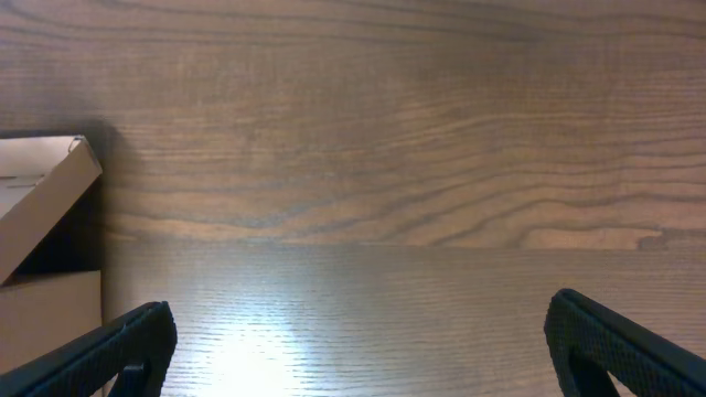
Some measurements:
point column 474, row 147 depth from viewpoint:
13.1 inches
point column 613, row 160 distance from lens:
12.7 inches
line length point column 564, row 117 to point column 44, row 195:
17.8 inches
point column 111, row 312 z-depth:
13.6 inches
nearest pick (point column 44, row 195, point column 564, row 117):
point column 44, row 195
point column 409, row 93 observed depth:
13.3 inches
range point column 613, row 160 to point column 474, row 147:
4.9 inches
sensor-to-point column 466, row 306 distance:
12.8 inches
